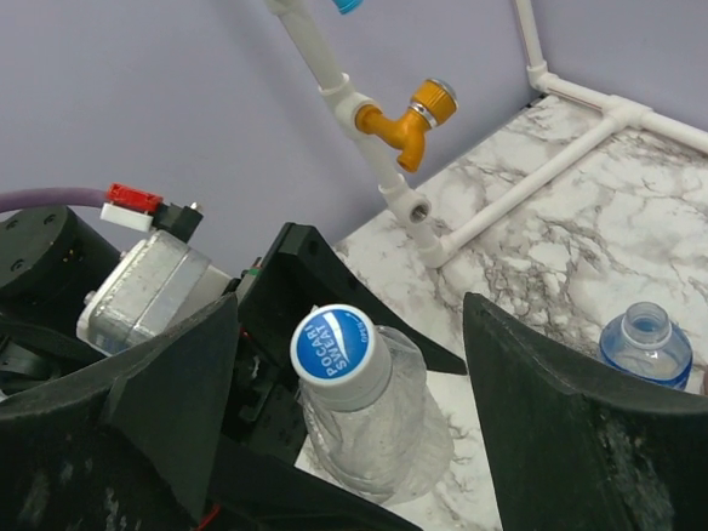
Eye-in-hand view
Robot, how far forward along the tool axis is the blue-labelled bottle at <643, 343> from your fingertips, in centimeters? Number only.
7.7
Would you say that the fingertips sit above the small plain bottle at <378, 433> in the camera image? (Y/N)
Y
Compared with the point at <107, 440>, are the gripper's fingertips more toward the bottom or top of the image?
top
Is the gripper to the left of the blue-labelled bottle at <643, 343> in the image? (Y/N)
Y
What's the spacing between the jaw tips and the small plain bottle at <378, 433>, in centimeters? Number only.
5.9
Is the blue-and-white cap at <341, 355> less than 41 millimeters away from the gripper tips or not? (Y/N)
Y
